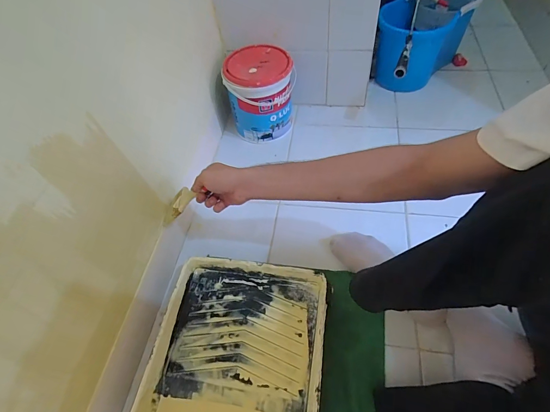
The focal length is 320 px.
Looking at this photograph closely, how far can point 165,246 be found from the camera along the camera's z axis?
707 mm

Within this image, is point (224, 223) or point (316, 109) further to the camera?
point (316, 109)

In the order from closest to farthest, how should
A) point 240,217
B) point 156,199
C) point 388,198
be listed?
point 388,198
point 156,199
point 240,217

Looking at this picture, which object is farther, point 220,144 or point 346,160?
point 220,144

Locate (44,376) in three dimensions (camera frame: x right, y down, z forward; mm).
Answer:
(-284, 211, 393)

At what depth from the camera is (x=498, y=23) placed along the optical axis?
3.817 ft

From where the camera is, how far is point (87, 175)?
44.1cm

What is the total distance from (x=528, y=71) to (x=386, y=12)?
479 millimetres

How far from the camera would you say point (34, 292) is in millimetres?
375

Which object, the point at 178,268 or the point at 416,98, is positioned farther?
the point at 416,98

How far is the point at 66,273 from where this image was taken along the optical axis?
1.372ft

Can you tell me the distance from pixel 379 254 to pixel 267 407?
13.60 inches

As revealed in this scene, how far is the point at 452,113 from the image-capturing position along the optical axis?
35.30 inches

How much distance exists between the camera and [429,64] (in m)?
1.013

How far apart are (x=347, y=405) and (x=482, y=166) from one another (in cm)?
43.2

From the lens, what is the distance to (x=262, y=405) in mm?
525

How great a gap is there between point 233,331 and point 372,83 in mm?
861

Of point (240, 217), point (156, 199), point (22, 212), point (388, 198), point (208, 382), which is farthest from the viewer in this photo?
point (240, 217)

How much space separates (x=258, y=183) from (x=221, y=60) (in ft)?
1.764

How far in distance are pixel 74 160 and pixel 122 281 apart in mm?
217

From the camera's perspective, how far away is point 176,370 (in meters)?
0.556

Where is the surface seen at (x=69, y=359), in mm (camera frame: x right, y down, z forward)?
(-279, 208, 432)

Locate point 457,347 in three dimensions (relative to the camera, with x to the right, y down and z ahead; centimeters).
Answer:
(29.8, 23.2, 52.2)
